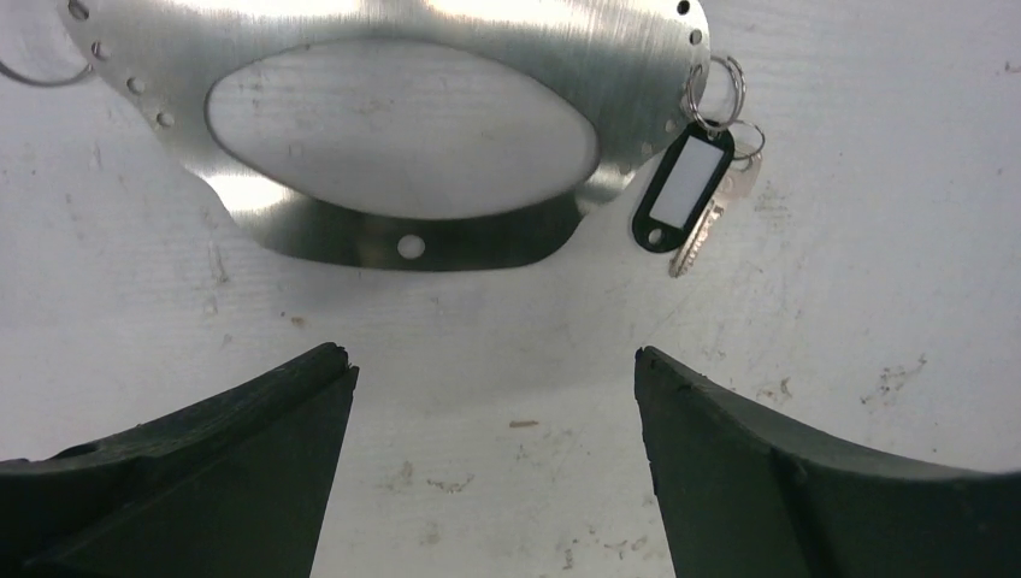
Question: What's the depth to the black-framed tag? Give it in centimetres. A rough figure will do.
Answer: By my estimate, the black-framed tag is 18 cm from the camera.

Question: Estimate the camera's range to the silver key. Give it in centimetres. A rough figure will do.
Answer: In camera coordinates, the silver key has a depth of 19 cm.

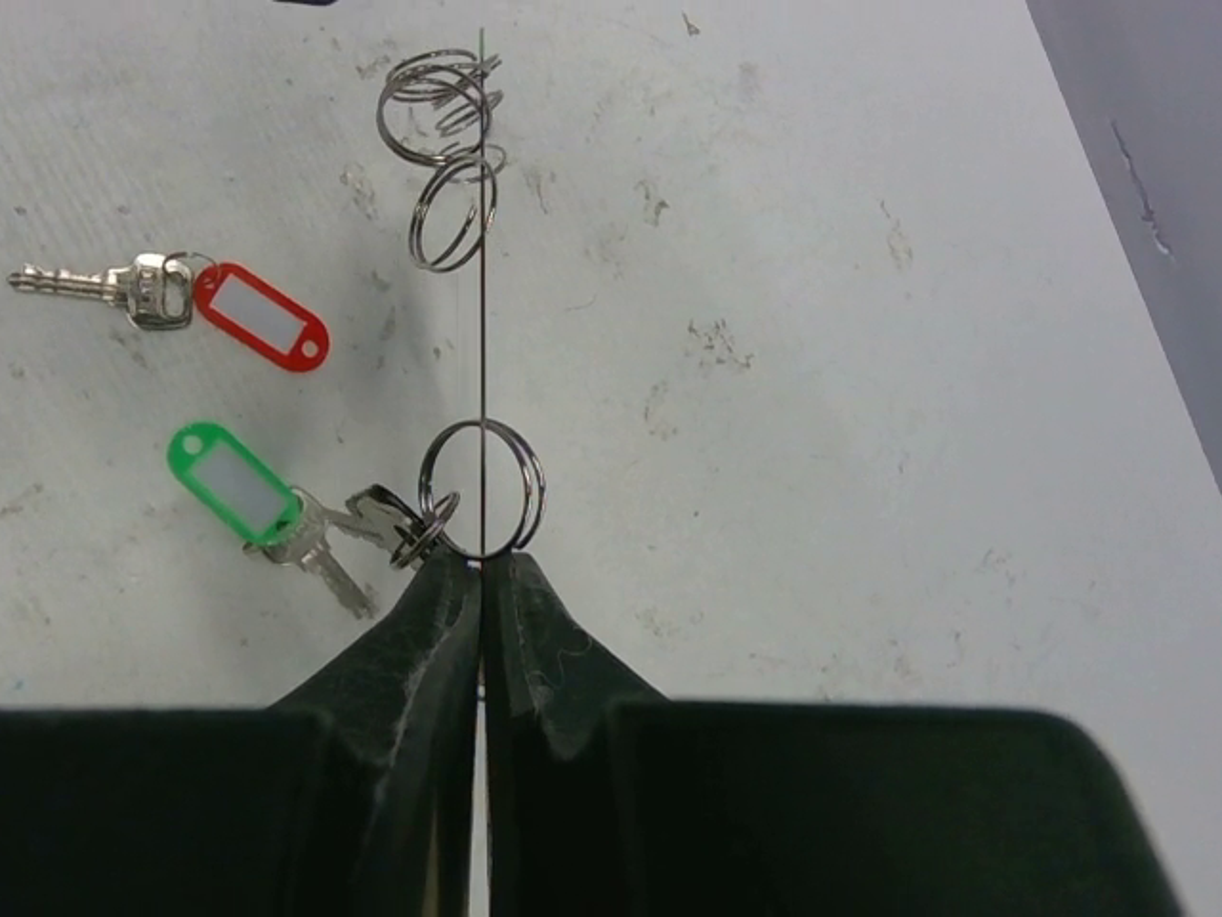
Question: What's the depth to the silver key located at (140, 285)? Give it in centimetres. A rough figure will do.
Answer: By my estimate, the silver key located at (140, 285) is 26 cm from the camera.

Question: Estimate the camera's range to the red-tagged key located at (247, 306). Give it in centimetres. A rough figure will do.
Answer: In camera coordinates, the red-tagged key located at (247, 306) has a depth of 28 cm.

